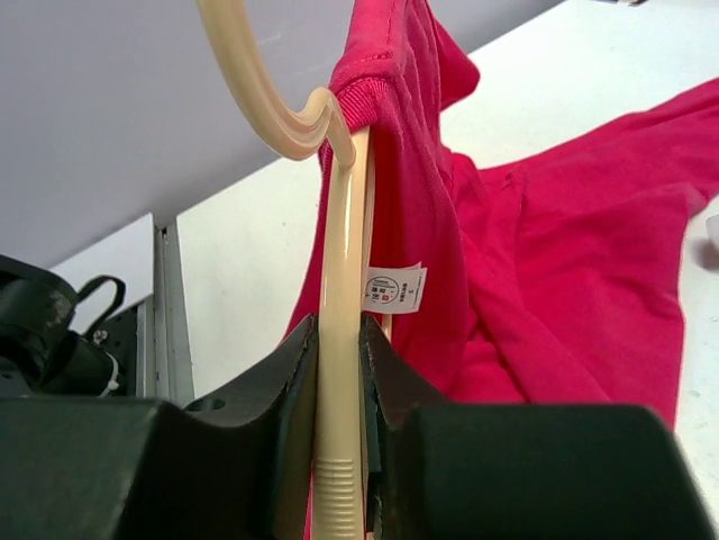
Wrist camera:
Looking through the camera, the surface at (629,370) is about 10 in away.
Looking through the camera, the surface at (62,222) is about 24 in away.
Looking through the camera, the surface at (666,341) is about 10 in away.
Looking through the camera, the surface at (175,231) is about 24 in away.
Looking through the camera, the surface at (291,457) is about 3 in away.
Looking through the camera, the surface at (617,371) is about 10 in away.
